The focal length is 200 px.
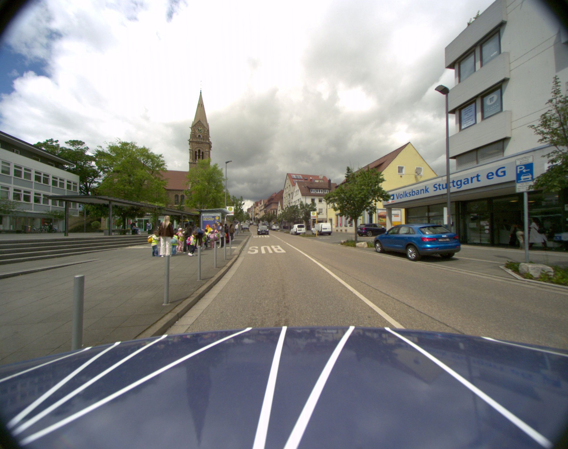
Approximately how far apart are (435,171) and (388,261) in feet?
89.5

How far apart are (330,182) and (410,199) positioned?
38.8 m

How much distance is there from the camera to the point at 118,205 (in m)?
16.1

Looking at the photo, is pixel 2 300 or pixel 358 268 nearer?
pixel 2 300

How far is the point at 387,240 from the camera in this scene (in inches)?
412

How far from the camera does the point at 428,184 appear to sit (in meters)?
14.1

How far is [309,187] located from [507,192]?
42196mm

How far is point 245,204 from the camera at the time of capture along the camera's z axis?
26.5 m

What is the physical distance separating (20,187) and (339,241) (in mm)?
44372

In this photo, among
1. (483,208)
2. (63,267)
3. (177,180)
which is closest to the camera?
(63,267)

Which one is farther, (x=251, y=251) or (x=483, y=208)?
(x=483, y=208)

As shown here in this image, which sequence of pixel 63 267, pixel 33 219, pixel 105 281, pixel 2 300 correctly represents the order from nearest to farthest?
1. pixel 2 300
2. pixel 105 281
3. pixel 63 267
4. pixel 33 219

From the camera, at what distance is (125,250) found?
450 inches

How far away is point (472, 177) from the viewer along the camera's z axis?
1112 cm

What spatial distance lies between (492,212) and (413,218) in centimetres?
594

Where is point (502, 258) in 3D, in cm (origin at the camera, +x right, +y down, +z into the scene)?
(952, 140, 872)

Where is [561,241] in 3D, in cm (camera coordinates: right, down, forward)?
(1285, 67, 929)

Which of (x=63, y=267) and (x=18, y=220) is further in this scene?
(x=18, y=220)

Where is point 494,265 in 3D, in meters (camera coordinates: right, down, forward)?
(8.09, 1.49, 7.69)

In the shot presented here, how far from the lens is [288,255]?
36.7ft

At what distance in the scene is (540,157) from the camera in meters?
8.65

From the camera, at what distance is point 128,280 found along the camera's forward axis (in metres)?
5.74

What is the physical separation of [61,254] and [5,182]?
3387cm
